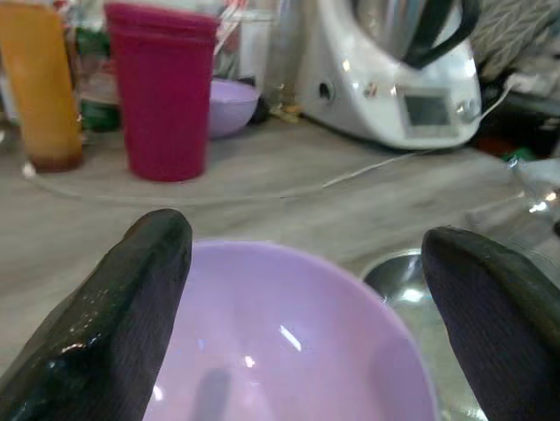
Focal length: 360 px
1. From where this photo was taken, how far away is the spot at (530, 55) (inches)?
That's 30.5 in.
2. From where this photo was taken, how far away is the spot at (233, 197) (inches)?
That's 14.8 in.
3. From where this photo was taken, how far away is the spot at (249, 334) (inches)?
That's 7.3 in.
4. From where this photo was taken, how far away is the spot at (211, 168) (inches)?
That's 17.0 in.
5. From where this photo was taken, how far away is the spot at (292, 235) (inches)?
That's 12.8 in.
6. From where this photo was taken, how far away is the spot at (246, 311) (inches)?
That's 7.5 in.
